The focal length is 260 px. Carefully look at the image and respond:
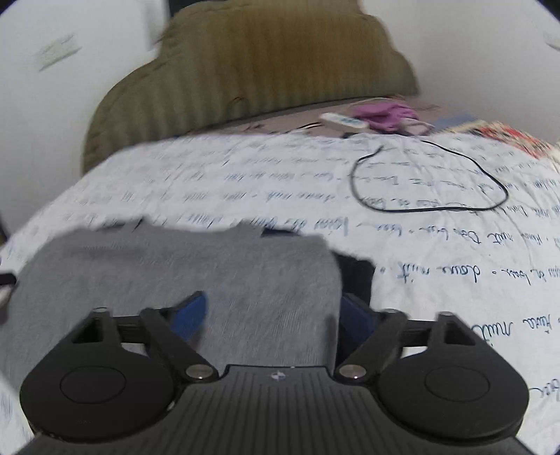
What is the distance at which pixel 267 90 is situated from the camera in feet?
3.262

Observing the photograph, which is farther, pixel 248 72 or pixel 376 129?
pixel 248 72

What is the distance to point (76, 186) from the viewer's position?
1.656ft

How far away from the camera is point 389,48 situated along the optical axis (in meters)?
1.217

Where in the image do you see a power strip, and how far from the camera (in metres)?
(344, 121), 0.763 metres

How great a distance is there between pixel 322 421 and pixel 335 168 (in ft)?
1.324

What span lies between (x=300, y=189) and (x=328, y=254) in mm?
158

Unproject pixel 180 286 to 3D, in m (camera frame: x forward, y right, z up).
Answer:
(0.227, -0.089, -0.048)

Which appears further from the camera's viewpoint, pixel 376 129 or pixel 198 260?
pixel 376 129

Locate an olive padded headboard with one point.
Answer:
(245, 70)

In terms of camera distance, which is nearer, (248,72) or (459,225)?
(459,225)

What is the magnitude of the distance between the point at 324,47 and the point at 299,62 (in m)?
0.180

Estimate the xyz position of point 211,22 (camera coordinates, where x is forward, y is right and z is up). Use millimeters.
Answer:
(724, -249, 803)

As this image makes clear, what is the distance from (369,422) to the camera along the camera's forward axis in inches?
1.56

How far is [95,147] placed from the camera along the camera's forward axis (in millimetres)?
729

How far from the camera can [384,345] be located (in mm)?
70

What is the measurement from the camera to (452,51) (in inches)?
45.19

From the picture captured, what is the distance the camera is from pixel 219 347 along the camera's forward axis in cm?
16.7

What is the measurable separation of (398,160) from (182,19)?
0.901 meters
